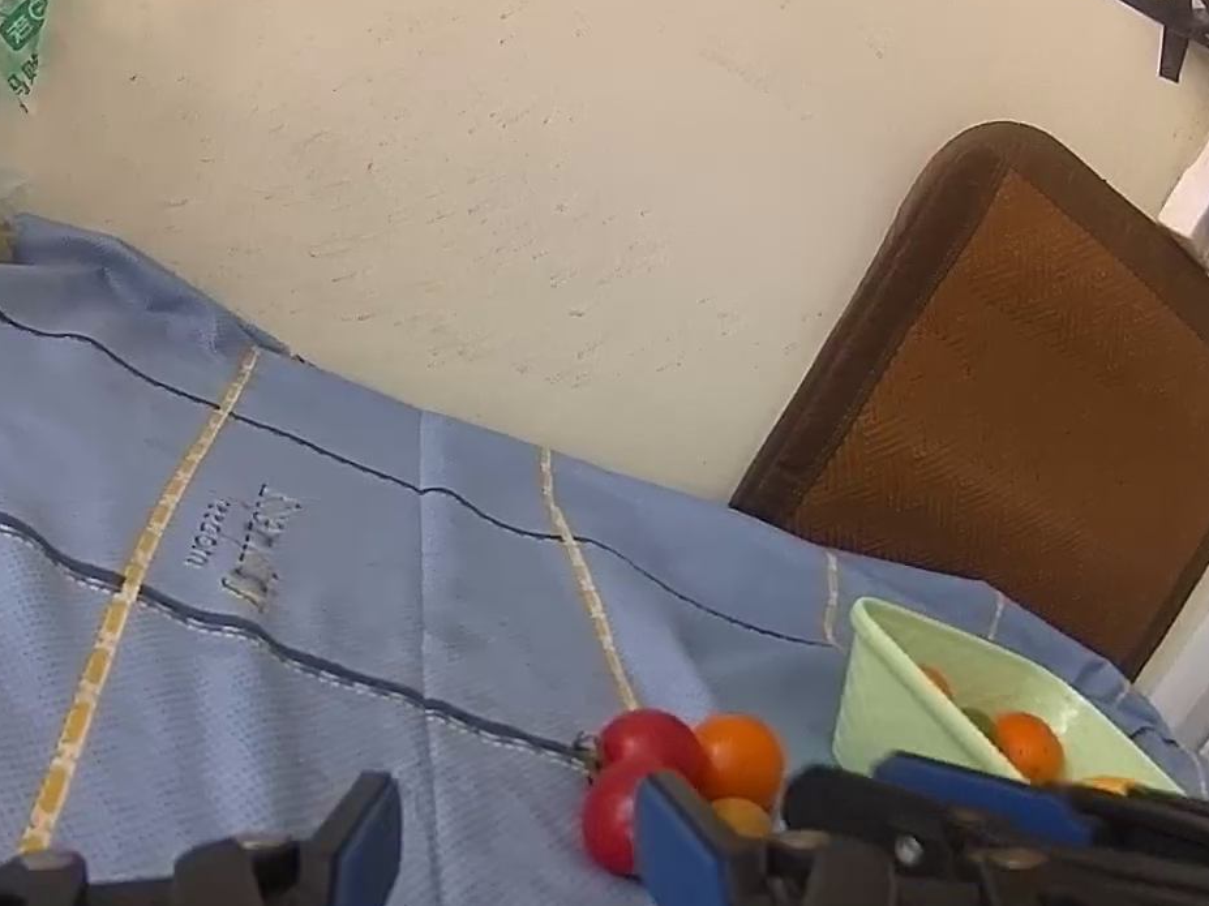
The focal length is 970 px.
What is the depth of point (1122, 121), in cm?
46.7
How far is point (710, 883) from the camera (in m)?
0.109
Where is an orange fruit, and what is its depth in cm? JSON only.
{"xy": [1041, 746], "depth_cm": 39.7}
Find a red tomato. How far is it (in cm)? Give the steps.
Position in the image: (642, 734)
Edges: (601, 731), (704, 755)
Size in the image = sqrt((704 - 601)^2 + (755 - 731)^2) = 106 px
True size ≈ 3.0 cm
Depth = focal length * true size / size in the image = 970 * 3.0 / 106 = 27.5 cm
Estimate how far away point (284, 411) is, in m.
0.427
